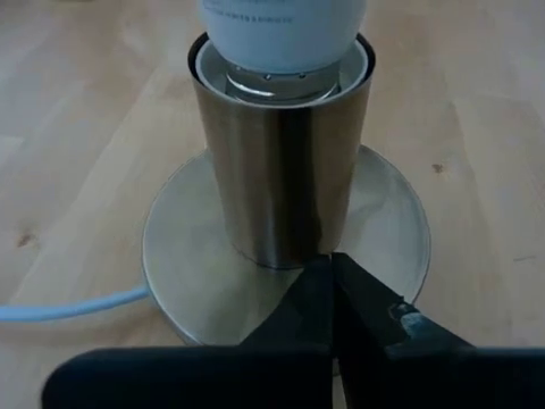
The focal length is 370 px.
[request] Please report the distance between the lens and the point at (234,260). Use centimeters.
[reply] roughly 13.1 centimetres
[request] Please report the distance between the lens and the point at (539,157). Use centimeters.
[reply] roughly 17.3 centimetres
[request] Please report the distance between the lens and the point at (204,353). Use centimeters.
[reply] roughly 3.6 centimetres
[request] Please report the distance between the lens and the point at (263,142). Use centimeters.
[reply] roughly 8.9 centimetres
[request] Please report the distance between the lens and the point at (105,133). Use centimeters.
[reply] roughly 20.2 centimetres
